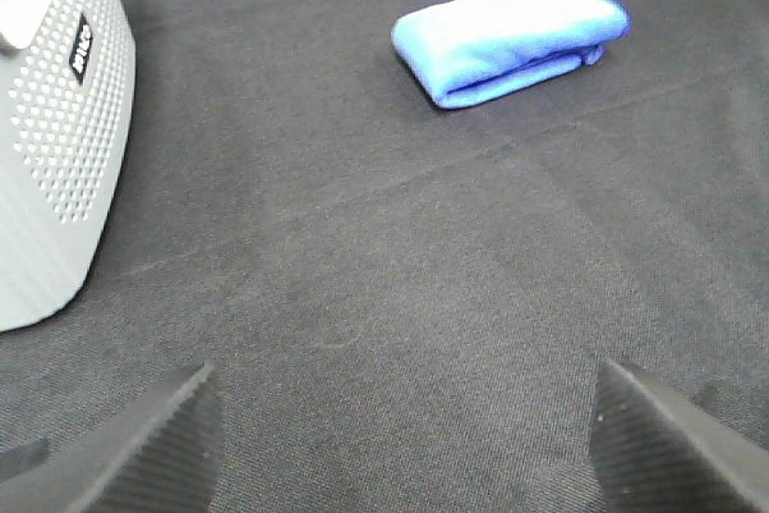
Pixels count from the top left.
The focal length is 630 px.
<question>What is the separation between the fingertips and the perforated grey plastic basket at pixel 53,156?</question>
<answer>It measures 35.2 centimeters.</answer>
